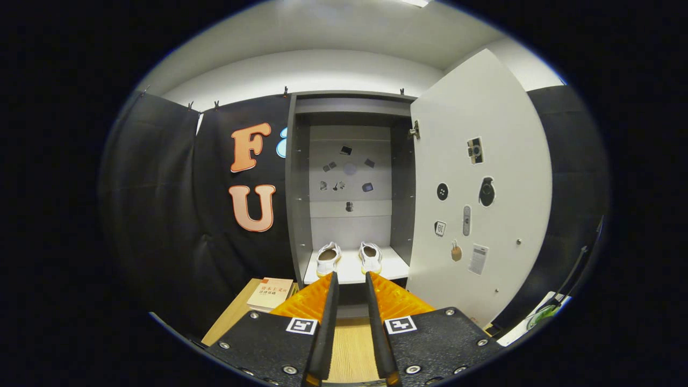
Compute the depth of the surface at column 473, row 239 in camera coordinates. Report lengths in cm. No need to be exact. 24 cm.
How far from the surface at column 473, row 239 is the surface at column 305, row 243 in cm? No need to be exact. 49 cm.
Which one is deeper in the image, the surface at column 241, row 271 or the surface at column 320, row 140? The surface at column 241, row 271.
Is distance camera to the surface at column 437, row 208 smaller than 20 cm? No.
What is the depth value of the surface at column 305, row 243 in cm? No need to be exact. 56 cm.
